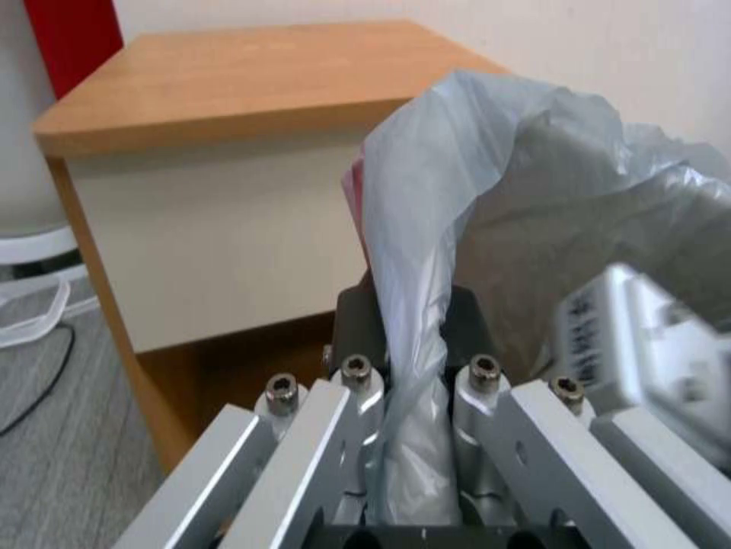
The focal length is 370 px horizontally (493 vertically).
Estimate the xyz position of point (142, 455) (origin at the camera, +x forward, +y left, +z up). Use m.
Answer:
(0.596, 0.359, -0.220)

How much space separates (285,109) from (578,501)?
0.860 feet

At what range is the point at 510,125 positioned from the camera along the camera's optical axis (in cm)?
11.0

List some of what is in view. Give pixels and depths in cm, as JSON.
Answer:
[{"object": "bag", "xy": [456, 191], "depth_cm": 10.3}, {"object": "table", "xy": [229, 85], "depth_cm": 32.5}]

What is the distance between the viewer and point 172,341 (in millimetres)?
350

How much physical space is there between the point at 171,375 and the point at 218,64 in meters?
0.273

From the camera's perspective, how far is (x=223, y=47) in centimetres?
43.9

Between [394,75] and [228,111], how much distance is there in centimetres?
15.0

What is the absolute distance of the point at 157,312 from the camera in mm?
331

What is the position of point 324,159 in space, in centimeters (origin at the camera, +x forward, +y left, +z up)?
(31.0, 3.4, 7.1)

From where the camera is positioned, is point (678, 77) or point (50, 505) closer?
point (50, 505)

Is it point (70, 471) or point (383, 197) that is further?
point (70, 471)

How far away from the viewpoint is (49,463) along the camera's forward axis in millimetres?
585

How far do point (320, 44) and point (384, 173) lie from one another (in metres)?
0.398

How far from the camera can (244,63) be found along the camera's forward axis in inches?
14.99

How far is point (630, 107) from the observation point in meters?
0.822

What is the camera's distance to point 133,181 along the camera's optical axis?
0.909ft

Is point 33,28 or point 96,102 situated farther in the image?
point 33,28
